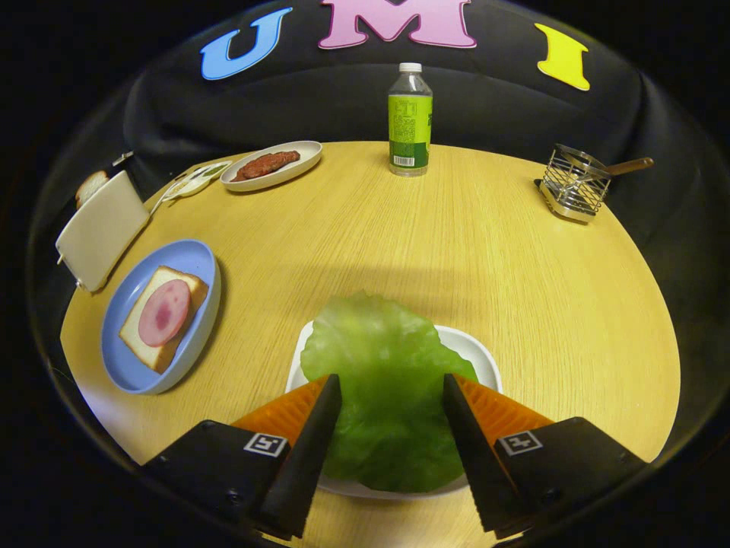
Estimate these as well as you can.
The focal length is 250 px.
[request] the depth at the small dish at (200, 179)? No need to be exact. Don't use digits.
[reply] Forty-six centimetres
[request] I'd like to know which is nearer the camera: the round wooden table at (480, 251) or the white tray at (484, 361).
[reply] The white tray
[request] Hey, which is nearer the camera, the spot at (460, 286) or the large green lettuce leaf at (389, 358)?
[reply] The large green lettuce leaf at (389, 358)
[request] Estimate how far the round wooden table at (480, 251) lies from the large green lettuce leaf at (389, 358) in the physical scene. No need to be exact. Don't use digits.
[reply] Sixteen centimetres
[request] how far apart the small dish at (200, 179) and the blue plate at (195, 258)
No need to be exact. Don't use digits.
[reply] Thirty-seven centimetres
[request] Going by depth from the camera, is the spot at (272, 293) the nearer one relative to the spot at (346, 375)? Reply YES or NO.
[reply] NO
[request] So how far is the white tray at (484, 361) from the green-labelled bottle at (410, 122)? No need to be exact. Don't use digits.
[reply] Thirty-three centimetres
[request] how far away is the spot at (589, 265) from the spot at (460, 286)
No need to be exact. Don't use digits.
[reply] Eighteen centimetres
